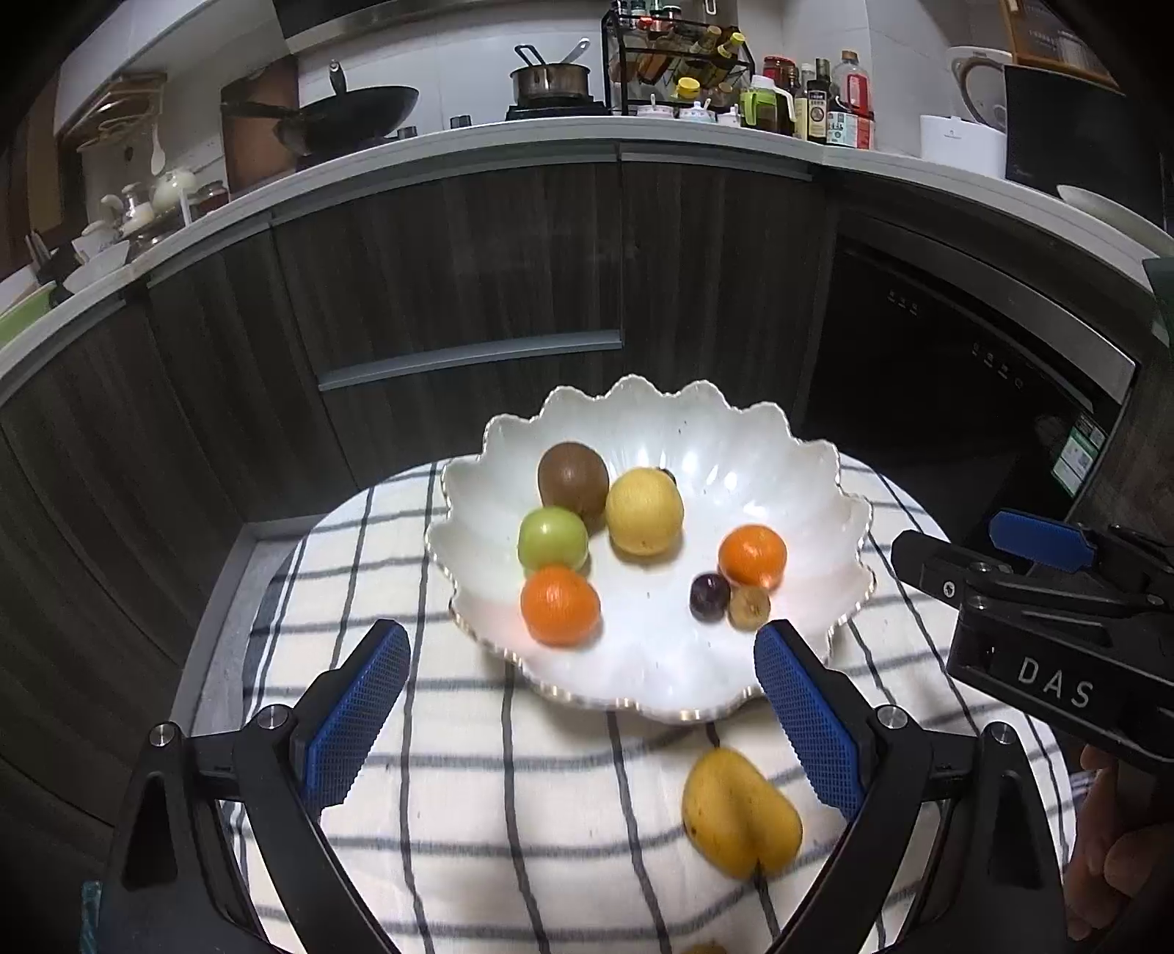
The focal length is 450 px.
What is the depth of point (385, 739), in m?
0.224
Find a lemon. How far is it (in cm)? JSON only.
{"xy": [644, 511], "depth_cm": 28.5}
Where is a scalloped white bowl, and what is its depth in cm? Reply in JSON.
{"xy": [777, 456], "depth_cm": 33.2}
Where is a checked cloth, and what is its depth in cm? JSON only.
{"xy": [456, 792], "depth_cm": 20.3}
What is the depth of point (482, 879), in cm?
16.5
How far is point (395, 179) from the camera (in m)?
0.529
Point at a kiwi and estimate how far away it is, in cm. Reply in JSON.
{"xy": [573, 478], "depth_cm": 30.8}
